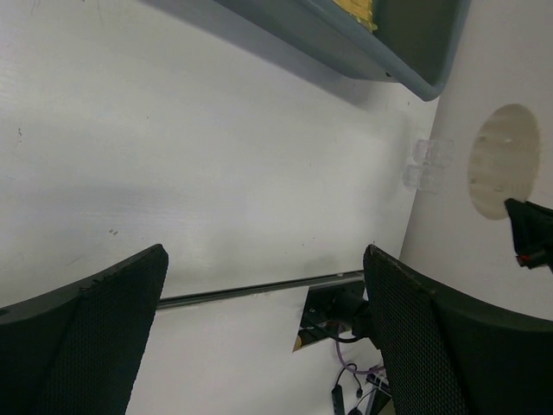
Camera-to-spot at (343, 320) range? 63.7 cm
how much behind the spot at (387, 63) is the spot at (488, 207) 15.3 cm
Estimate depth: the spot at (211, 367). 48.7 cm
Is the spot at (400, 38) nearer the camera than the spot at (355, 154), or is it the reverse? the spot at (400, 38)
